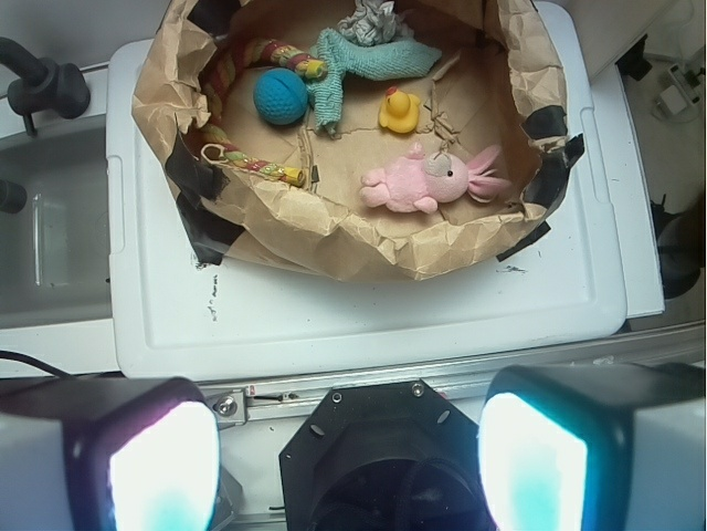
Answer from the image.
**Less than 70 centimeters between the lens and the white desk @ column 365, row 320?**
Yep

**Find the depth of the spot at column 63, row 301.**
29.5 centimeters

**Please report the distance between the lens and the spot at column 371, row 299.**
28.6 centimeters

